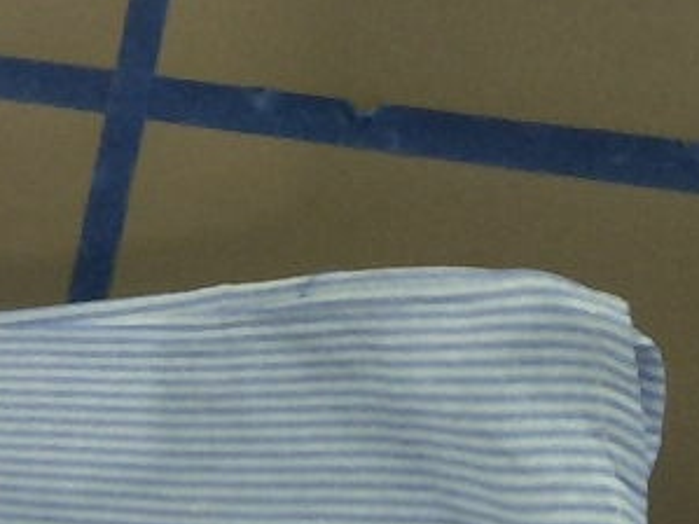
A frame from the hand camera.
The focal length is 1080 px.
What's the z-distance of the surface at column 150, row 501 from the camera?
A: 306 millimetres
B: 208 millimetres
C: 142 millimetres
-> B
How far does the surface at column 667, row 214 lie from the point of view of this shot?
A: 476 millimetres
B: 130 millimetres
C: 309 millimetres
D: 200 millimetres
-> D
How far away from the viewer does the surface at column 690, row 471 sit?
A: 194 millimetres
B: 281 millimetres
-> A
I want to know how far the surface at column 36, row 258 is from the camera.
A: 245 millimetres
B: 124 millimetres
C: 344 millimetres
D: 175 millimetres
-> A
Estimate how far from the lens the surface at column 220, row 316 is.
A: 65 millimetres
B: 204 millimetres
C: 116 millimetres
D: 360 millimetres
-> B
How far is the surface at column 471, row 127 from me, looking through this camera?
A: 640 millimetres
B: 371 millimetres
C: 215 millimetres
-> C
